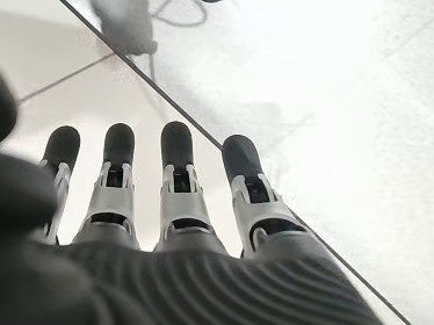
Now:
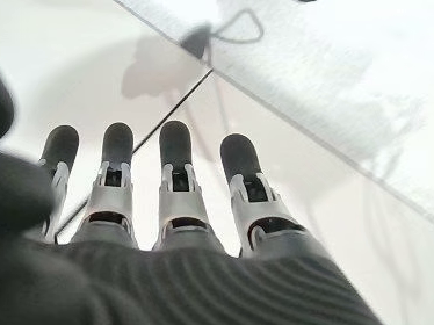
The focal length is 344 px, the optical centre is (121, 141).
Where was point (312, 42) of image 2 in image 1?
[212, 40]
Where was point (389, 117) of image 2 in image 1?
[268, 116]
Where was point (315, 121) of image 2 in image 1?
[208, 113]
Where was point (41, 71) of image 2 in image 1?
out of view
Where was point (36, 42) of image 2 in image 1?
out of view
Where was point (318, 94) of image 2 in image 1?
[213, 89]
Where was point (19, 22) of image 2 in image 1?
out of view
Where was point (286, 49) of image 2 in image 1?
[189, 43]
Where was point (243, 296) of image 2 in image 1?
on the gripper
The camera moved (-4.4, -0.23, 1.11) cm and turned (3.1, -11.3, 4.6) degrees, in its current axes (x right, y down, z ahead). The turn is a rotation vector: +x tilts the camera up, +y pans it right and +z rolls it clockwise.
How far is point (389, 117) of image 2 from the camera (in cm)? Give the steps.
Match in image 1: (268, 116)
Lens distortion: small
With the camera's turn undone = (268, 116) rotated by (-3.1, 11.3, -4.6) degrees = (354, 117)
Shift in x = 354 − 389 = -35 px
Pixels from centre = 354 − 121 = 233 px
Depth = (focal length × move right − pixels from centre × move ahead) / shift = (344 × (-4.4) − 233 × 1.11) / (-35) = (-1513.6 − 258.63) / (-35) = -1772.23 / (-35) = 50.6 cm
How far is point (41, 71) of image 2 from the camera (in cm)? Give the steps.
Match in image 1: out of view, so can't triangulate
Estimated depth ≈ 30.0 cm
